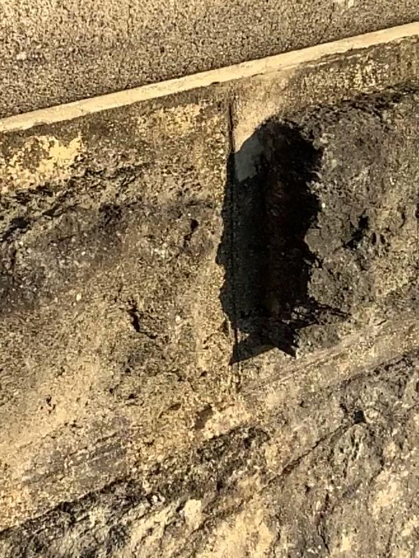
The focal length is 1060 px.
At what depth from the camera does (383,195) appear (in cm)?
133

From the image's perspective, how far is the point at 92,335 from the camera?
1.10 meters

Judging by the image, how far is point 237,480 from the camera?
140 centimetres

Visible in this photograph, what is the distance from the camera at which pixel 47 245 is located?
101 centimetres

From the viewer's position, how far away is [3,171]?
1.09m

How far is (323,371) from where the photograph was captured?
1500 millimetres

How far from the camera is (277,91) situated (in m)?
1.28

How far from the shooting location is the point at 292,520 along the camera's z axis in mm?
1467

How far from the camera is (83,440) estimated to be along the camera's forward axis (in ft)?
4.17
